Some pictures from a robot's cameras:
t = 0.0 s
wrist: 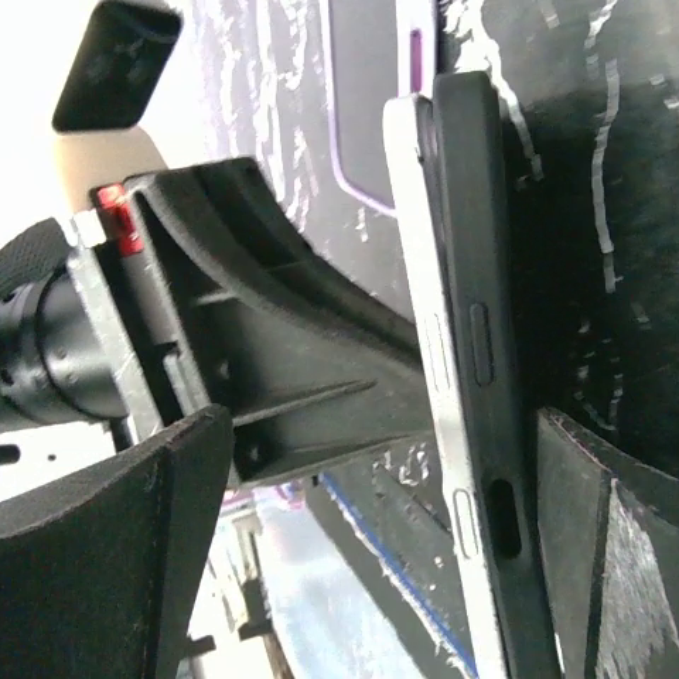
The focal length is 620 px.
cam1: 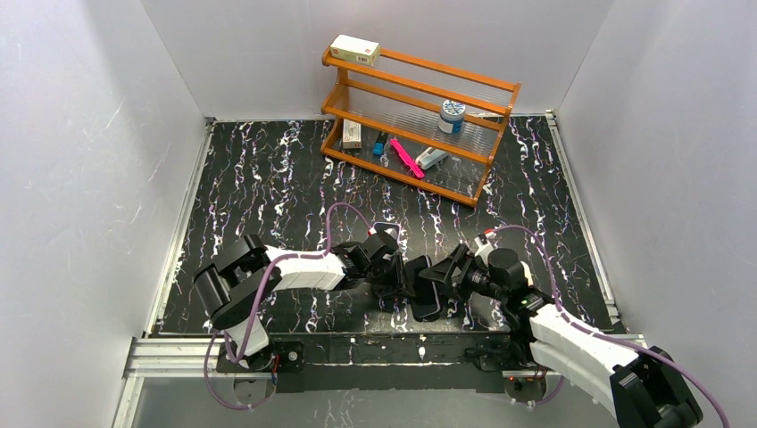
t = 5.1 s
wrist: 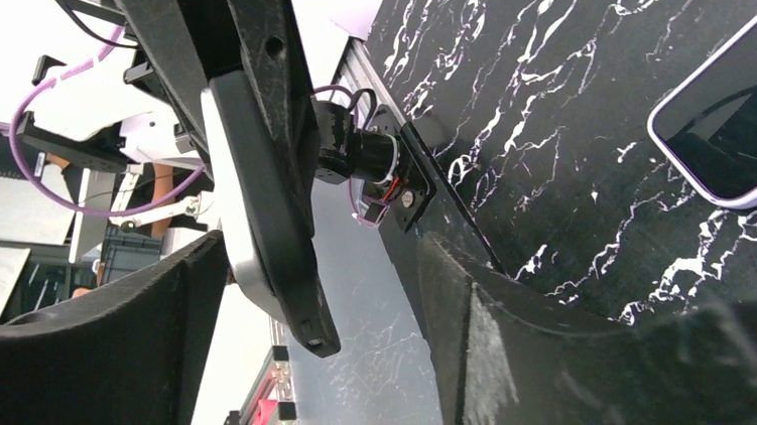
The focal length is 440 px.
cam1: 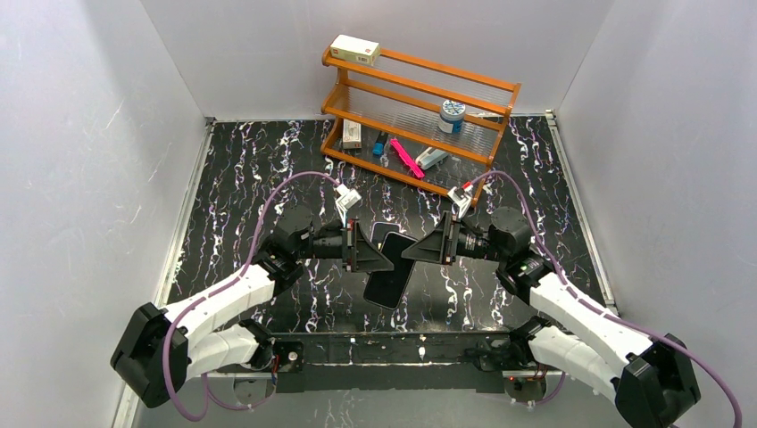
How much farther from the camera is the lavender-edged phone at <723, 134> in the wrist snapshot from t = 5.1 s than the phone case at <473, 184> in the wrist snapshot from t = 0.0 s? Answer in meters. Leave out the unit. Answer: 0.101
